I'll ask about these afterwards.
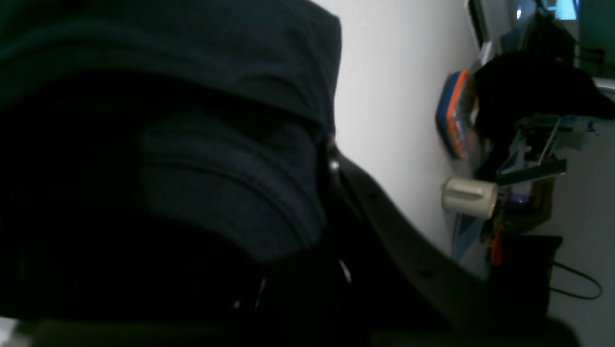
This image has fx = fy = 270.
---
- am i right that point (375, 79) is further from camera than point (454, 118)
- No
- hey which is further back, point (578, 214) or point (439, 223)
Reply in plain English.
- Of the two, point (578, 214) and point (439, 223), the farther is point (578, 214).
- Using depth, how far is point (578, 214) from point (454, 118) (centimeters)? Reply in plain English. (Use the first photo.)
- The direct distance between point (578, 214) and point (454, 118) works out to 144.8 cm.
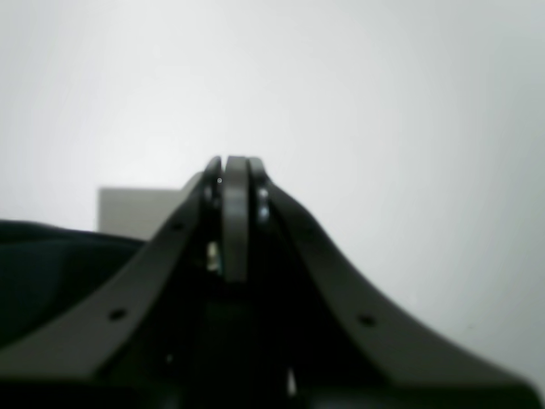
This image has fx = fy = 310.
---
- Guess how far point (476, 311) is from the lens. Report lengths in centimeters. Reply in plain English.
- The z-distance from the camera to point (476, 311) is 22.2 cm.
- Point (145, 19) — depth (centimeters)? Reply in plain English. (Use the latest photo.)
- As far as I can tell, point (145, 19) is 13.7 cm from the camera.
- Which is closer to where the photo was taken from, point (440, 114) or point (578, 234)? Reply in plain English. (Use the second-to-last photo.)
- Comparing how far point (440, 114) and point (578, 234) are from the camera, the nearer is point (440, 114).
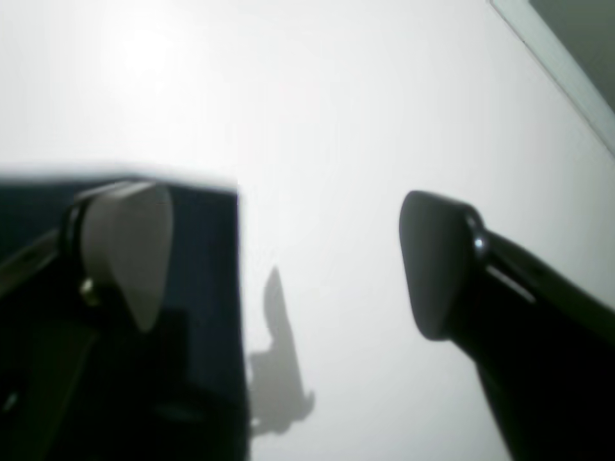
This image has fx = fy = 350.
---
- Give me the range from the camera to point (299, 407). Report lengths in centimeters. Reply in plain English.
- Point (299, 407) appears at a camera distance of 25.2 cm.
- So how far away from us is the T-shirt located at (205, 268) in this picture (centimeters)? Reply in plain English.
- From the lens, the T-shirt located at (205, 268) is about 23.2 cm away.
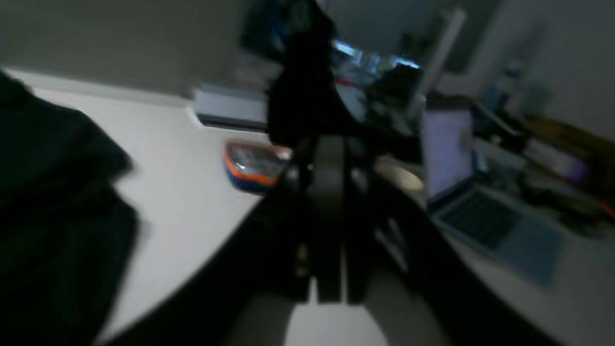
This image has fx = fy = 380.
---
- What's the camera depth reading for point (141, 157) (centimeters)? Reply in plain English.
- From the viewpoint of this photo, point (141, 157) is 51.1 cm away.
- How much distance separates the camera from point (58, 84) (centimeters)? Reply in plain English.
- The distance from the camera to point (58, 84) is 67.0 cm.
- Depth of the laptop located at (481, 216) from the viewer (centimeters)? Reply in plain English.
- The laptop located at (481, 216) lies at roughly 72.8 cm from the camera.
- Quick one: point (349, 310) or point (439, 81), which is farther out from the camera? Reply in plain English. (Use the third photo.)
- As for point (439, 81) and point (349, 310), the farther away is point (439, 81).
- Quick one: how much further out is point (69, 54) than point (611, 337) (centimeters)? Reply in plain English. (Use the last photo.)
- Point (69, 54) sits deeper in the scene than point (611, 337), by 21.2 cm.
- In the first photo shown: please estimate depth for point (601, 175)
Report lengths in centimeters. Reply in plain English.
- Point (601, 175) appears at a camera distance of 136.9 cm.
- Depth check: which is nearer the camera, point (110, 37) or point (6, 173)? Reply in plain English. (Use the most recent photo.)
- Between point (6, 173) and point (110, 37), the nearer to the camera turns out to be point (6, 173).
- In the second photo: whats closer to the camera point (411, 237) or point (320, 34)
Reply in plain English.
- Comparing point (411, 237) and point (320, 34), the smaller distance from the camera belongs to point (320, 34).
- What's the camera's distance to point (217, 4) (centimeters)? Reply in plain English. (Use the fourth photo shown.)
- The distance between the lens and point (217, 4) is 76.5 cm.
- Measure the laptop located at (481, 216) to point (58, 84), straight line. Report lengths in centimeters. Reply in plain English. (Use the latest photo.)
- The vector from the laptop located at (481, 216) to point (58, 84) has a length of 79.3 cm.
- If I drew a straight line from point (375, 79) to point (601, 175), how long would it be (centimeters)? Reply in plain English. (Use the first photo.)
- Measured in 3D, the distance from point (375, 79) to point (601, 175) is 178.6 cm.
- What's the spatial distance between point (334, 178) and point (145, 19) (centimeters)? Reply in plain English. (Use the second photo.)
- As the crow flies, point (334, 178) to point (145, 19) is 12.3 cm.
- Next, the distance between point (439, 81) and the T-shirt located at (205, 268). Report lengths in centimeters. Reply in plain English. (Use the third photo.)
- The Euclidean distance from point (439, 81) to the T-shirt located at (205, 268) measures 28.2 cm.
